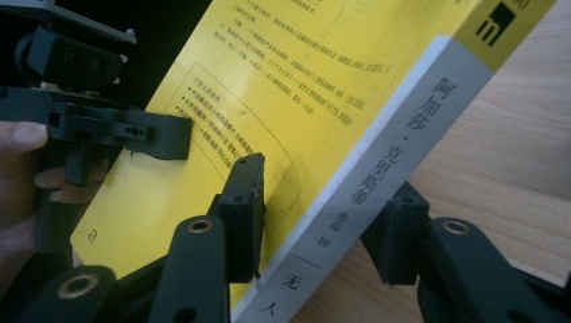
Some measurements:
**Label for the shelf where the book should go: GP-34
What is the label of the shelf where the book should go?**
The shelf label is GP-34.

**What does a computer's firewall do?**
A firewall monitors network traffic and blocks connections that its rules don't allow.

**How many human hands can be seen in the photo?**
One human hand can be seen, at the left edge.

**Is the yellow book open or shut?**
It is shut.

**ok so the yellow cover located at [303, 81] and the spot at pixel [88, 168], which one is further away from the camera in this shot**
the spot at pixel [88, 168]

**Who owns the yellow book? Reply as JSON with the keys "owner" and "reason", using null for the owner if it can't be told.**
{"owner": null, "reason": "The photo does not show who owns the book, so I can't tell."}

